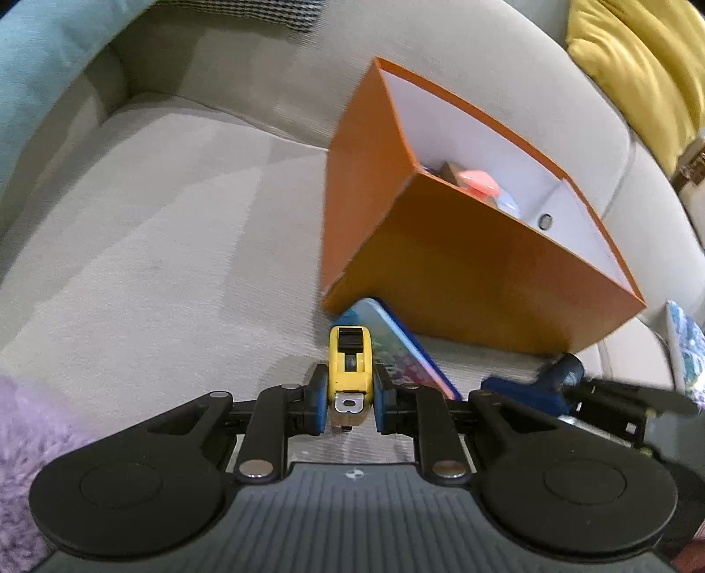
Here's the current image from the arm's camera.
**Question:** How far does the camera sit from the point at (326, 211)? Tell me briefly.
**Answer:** About 25.9cm.

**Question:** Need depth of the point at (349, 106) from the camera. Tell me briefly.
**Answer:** Its depth is about 27.2cm.

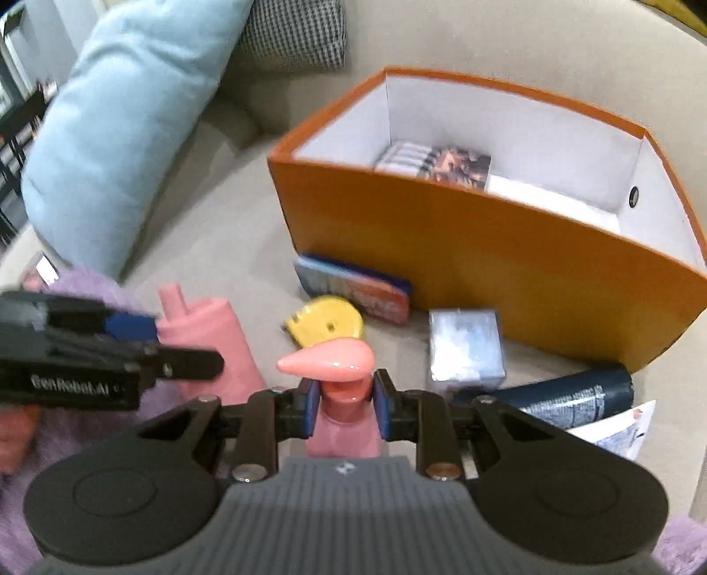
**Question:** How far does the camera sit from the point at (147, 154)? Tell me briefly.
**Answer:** About 32.1cm.

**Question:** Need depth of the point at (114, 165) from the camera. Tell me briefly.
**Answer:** Its depth is about 29.8cm.

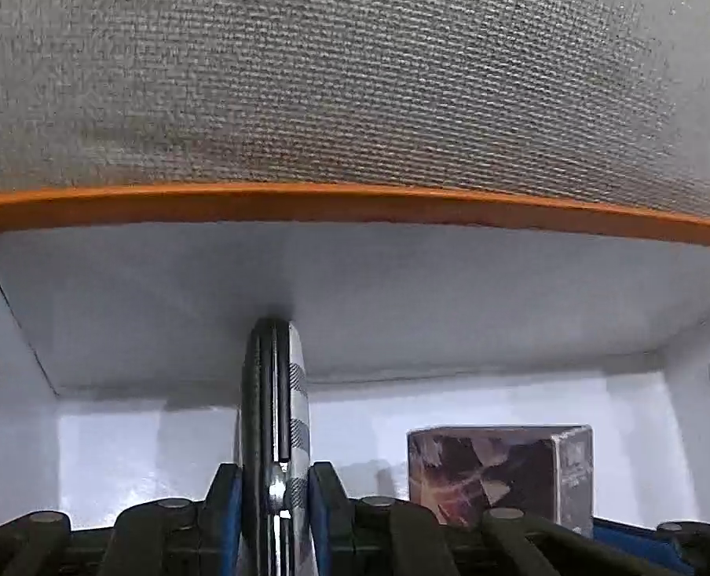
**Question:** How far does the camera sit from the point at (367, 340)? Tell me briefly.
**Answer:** About 20.1cm.

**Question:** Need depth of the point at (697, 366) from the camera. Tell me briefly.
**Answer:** Its depth is about 23.7cm.

